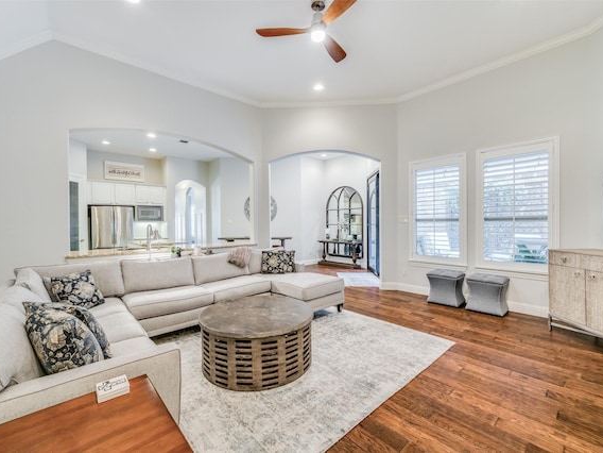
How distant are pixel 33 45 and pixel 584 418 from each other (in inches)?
240

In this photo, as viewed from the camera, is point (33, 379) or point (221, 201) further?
point (221, 201)

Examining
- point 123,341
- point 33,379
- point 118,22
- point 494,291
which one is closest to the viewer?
point 33,379

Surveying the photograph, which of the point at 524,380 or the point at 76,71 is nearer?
the point at 524,380

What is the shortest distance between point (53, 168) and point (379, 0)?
13.4ft

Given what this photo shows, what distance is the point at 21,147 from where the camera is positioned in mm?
3129

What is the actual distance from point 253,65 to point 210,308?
11.1ft

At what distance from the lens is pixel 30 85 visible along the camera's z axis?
3.15 meters

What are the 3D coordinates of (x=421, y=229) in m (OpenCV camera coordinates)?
(2.10, 0.05, 4.96)

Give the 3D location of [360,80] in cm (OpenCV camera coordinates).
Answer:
(93, -232, 450)

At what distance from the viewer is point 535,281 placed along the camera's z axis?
3830 mm

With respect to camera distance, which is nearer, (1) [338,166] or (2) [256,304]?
(2) [256,304]

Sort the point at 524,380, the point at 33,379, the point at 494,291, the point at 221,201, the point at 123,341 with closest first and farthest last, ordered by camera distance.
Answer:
the point at 33,379, the point at 123,341, the point at 524,380, the point at 494,291, the point at 221,201

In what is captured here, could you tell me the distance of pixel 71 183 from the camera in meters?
5.55

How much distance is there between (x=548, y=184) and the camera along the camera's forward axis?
12.2 ft

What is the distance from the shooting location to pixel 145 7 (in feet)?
9.39

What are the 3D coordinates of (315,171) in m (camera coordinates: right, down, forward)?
(0.44, -1.70, 8.74)

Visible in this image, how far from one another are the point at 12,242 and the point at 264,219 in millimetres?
3430

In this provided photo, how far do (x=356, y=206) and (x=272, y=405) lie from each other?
21.6ft

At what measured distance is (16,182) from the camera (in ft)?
10.1

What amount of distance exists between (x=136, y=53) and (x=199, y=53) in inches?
33.0

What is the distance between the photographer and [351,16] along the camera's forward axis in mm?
3058

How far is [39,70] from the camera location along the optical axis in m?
3.20
